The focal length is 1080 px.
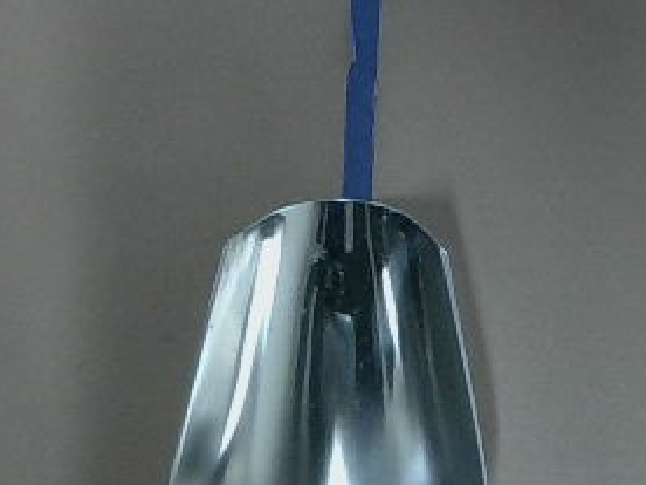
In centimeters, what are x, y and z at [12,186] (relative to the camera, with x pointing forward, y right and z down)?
(37.9, -10.6, -2.0)

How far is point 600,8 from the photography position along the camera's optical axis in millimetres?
341

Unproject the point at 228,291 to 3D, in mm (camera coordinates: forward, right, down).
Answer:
(351, -30, 15)

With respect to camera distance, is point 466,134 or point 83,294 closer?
point 466,134

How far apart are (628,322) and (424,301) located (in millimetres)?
68

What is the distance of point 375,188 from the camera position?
0.359 m

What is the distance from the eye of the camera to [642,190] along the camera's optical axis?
0.345m

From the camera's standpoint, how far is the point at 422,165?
35.6 centimetres

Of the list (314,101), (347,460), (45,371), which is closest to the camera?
(347,460)

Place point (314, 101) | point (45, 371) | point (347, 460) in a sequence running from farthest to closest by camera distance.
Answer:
point (45, 371), point (314, 101), point (347, 460)

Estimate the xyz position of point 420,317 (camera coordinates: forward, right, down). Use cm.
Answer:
(34.2, 3.0, 2.3)

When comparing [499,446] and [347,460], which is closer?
[347,460]

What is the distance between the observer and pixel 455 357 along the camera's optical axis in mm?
343

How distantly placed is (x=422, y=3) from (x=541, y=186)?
0.072 m

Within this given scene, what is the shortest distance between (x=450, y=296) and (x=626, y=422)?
0.071 m

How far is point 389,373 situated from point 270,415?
0.127 feet

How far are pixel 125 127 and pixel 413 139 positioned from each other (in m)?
0.098

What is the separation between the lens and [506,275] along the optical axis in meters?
0.355

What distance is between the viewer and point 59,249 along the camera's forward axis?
0.379 m

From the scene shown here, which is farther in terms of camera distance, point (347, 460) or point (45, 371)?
point (45, 371)

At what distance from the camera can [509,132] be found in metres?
0.350

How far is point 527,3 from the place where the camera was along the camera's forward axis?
1.129 feet

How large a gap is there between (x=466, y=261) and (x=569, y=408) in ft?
0.190
